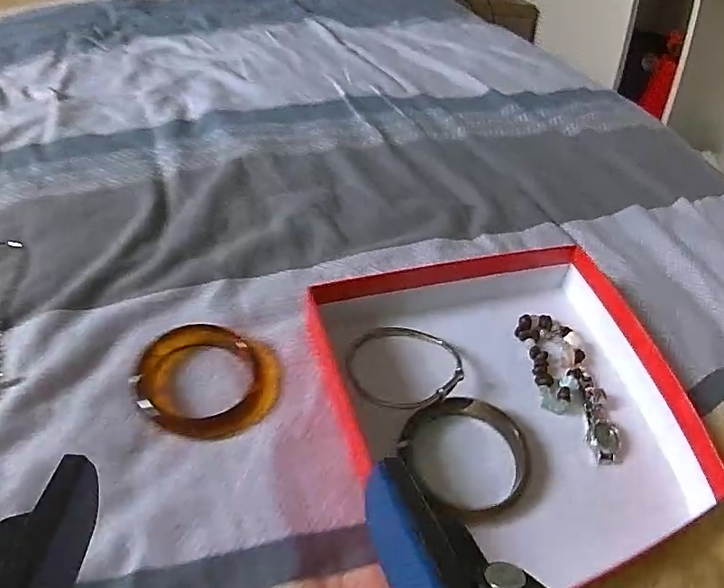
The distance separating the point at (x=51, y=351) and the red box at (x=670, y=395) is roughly 38.7 cm.
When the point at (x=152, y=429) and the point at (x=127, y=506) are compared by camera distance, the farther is the point at (x=152, y=429).
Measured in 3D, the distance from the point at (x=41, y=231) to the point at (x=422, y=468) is 33.0 cm.
